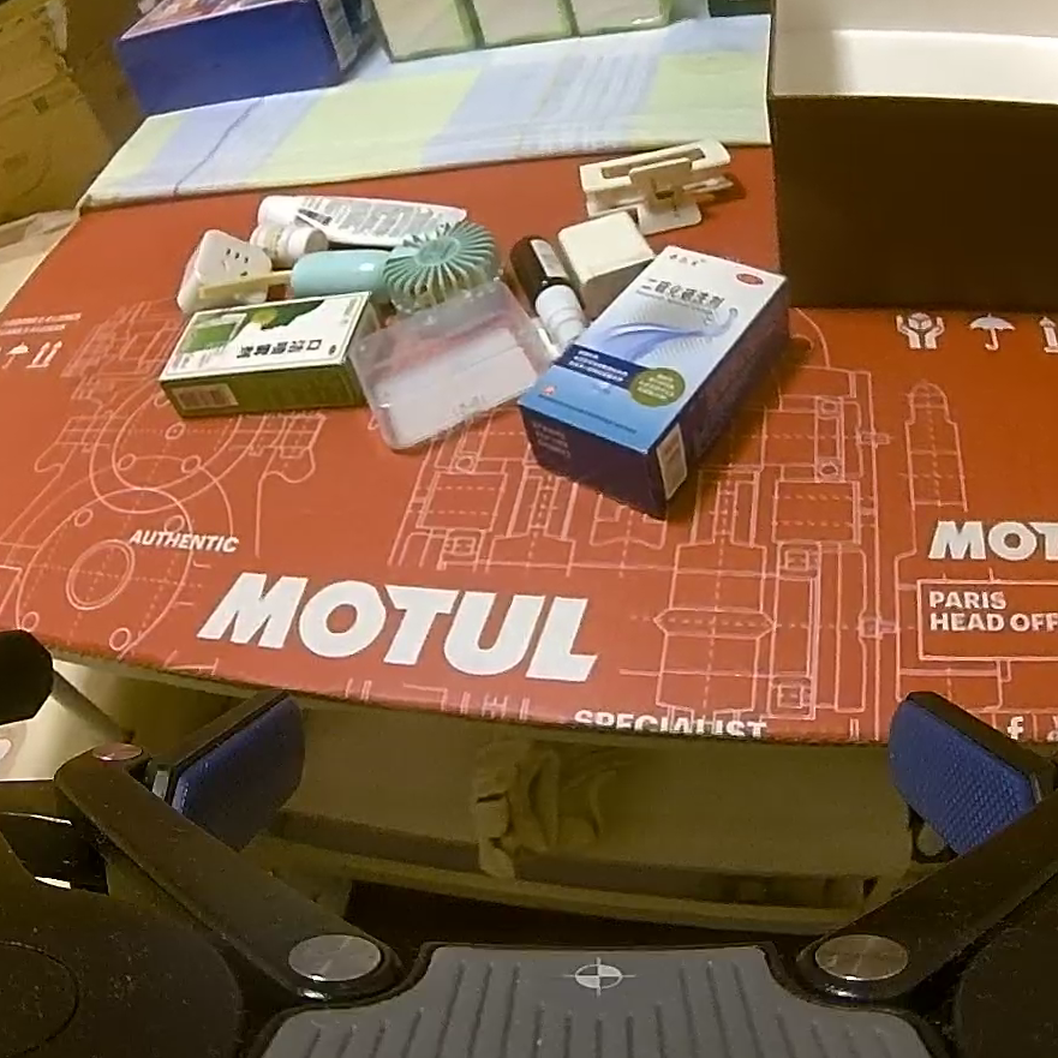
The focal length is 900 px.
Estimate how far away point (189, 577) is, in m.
0.39
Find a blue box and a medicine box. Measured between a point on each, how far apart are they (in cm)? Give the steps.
Blue box: at (275, 13), depth ≈ 64.9 cm
Medicine box: at (635, 404), depth ≈ 35.1 cm
Offset in the image plane ≈ 46.4 cm
Depth offset = 64.9 - 35.1 = 29.8 cm
Total distance = sqrt(offset in the image plane^2 + depth offset^2) = sqrt(46.4^2 + 29.8^2) = 55.1 cm
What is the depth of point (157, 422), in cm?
46.1
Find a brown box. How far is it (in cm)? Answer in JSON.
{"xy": [1003, 121], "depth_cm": 32.5}
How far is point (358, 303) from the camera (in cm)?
44.3
